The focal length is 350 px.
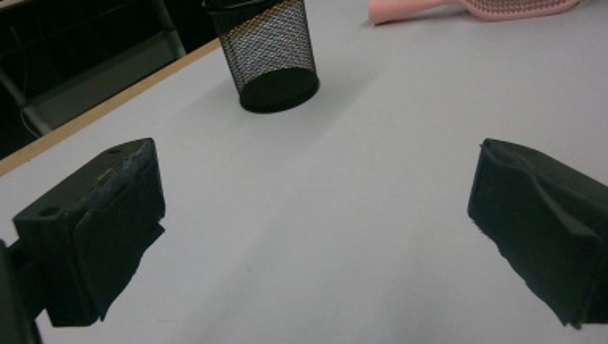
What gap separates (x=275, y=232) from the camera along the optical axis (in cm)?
21.1

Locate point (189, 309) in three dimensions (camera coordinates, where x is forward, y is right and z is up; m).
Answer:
(0.179, -0.060, -0.072)

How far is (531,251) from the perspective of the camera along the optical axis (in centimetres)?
7.6

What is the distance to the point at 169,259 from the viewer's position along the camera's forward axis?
20.8 cm

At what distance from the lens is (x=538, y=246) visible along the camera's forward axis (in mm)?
73

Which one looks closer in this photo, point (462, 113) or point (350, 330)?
point (350, 330)

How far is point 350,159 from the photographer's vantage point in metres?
0.252

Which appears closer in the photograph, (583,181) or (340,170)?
(583,181)

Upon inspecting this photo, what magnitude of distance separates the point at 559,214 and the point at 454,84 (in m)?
0.265

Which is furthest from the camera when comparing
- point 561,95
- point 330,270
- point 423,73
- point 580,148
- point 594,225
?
point 423,73

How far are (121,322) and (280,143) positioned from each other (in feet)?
0.545

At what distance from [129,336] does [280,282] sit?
8.1 centimetres

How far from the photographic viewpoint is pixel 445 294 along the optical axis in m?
0.161

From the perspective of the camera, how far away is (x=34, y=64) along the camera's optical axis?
4.692 feet

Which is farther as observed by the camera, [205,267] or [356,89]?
[356,89]

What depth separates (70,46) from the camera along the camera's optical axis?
152.3 centimetres

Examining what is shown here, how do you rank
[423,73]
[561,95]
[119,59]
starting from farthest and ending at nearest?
1. [119,59]
2. [423,73]
3. [561,95]

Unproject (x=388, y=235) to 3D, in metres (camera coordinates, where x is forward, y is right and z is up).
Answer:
(0.193, 0.047, -0.035)

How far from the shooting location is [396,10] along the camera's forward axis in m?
0.431

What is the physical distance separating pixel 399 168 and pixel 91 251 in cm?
20.0

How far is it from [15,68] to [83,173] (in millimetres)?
1796

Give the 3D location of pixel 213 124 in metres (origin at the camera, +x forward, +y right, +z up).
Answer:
(0.331, -0.088, 0.046)

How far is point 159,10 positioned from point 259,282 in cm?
196.7
